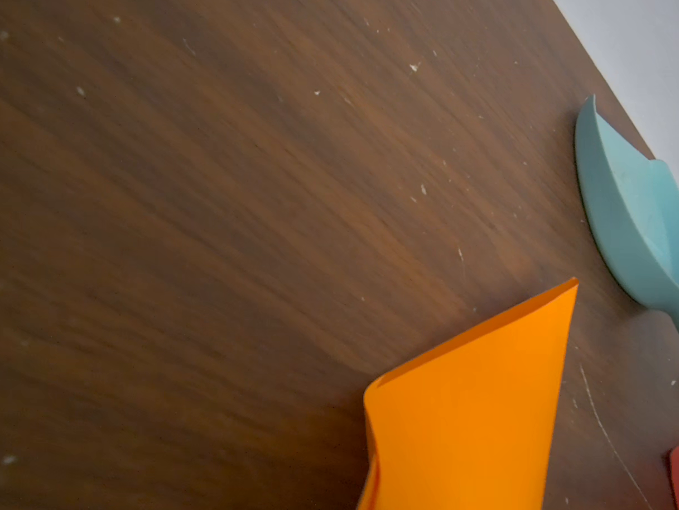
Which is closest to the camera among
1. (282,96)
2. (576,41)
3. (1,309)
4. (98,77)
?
(1,309)

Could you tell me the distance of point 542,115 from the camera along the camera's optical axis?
0.23m

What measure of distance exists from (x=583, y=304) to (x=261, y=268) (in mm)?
181

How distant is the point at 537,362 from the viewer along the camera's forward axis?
0.14 meters

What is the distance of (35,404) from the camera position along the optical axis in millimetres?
75

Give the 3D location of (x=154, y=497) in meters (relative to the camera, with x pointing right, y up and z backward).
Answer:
(-0.039, -0.049, -0.078)

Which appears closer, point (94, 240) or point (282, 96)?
point (94, 240)

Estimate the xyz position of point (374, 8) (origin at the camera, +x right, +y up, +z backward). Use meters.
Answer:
(0.016, 0.094, -0.169)

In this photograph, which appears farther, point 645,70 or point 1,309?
point 645,70

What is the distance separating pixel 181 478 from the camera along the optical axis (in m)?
0.08

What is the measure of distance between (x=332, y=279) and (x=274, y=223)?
0.02m

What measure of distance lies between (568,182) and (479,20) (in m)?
0.10

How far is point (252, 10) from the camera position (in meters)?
0.13

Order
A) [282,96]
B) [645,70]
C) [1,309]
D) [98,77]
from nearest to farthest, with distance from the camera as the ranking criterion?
[1,309], [98,77], [282,96], [645,70]

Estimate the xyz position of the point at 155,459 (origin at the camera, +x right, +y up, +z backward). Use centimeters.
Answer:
(-4.0, -4.2, -8.0)

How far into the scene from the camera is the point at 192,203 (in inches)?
4.04

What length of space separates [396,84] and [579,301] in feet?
0.47

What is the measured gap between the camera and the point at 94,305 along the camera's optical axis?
0.278 ft

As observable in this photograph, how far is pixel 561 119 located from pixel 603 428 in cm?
17.7

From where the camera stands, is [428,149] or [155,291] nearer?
[155,291]

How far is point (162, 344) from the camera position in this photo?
8.8 centimetres

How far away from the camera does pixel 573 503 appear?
147 mm

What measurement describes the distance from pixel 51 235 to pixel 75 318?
0.67 inches
